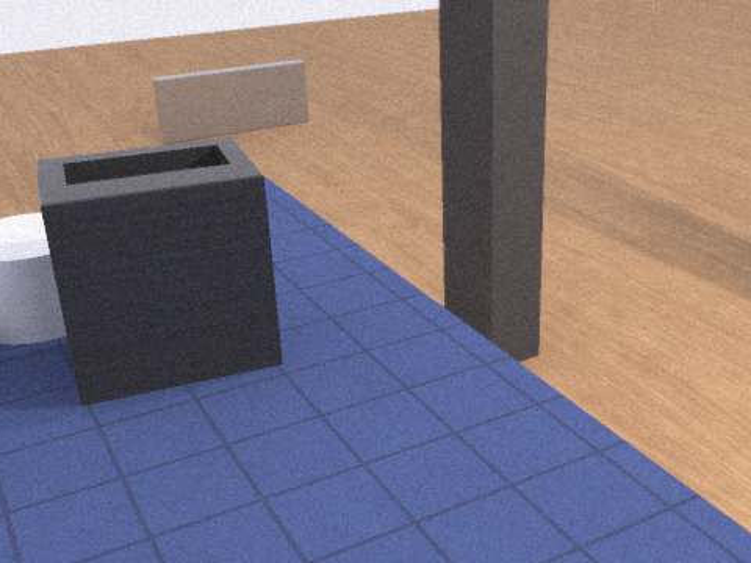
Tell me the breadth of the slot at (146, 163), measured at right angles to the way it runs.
roughly 2 cm
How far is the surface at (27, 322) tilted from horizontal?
roughly 90°
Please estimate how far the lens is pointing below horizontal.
roughly 24°
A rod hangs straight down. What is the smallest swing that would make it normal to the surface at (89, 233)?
roughly 90°
